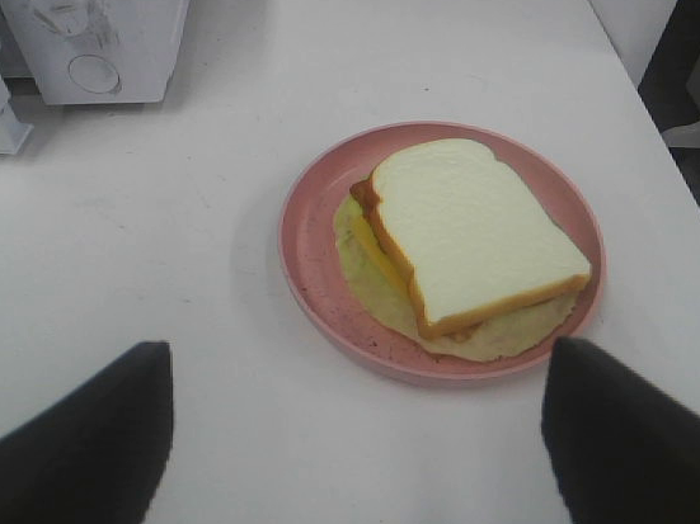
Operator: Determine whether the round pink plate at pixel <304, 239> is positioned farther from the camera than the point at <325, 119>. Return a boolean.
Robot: false
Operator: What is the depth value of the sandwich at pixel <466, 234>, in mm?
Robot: About 382 mm.
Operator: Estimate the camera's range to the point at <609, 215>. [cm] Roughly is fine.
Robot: Roughly 46 cm from the viewpoint.
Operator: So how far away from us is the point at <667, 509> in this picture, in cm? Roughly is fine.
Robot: Depth: 8 cm.
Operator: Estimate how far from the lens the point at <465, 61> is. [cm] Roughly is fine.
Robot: About 57 cm from the camera.
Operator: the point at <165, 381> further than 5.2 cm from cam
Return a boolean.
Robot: true
